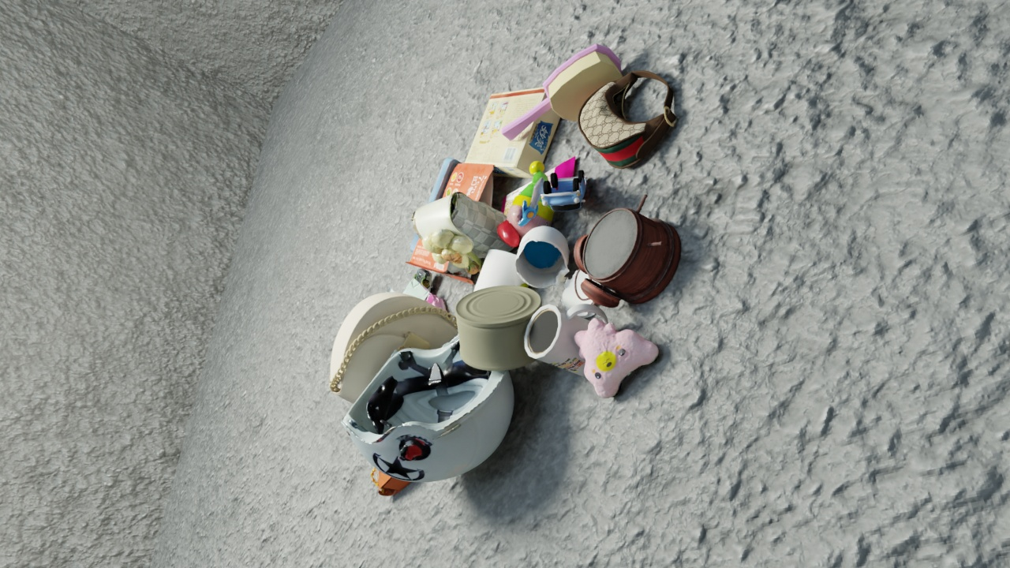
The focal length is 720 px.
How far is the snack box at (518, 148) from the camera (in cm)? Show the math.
Edge pixels: (538, 87), (504, 173)
Real span ≈ 17.3 cm
Span in pixels = √((538 − 504)² + (173 − 87)²) = 92 px
Distance = focal length × real span ÷ span in pixels = 720 × 17.3 ÷ 92 = 135.4 cm
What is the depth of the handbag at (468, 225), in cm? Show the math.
Edge pixels: (412, 217), (510, 249)
Real span ≈ 17.4 cm
Span in pixels = √((510 − 412)² + (249 − 217)²) = 103 px
Distance = focal length × real span ÷ span in pixels = 720 × 17.4 ÷ 103 = 121.6 cm
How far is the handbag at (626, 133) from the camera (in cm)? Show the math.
Edge pixels: (664, 78), (595, 150)
Real span ≈ 14.6 cm
Span in pixels = √((664 − 595)² + (150 − 78)²) = 100 px
Distance = focal length × real span ÷ span in pixels = 720 × 14.6 ÷ 100 = 105.1 cm
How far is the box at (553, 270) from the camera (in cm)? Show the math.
Edge pixels: (529, 230), (575, 310)
Real span ≈ 13.5 cm
Span in pixels = √((575 − 529)² + (310 − 230)²) = 92 px
Distance = focal length × real span ÷ span in pixels = 720 × 13.5 ÷ 92 = 105.7 cm
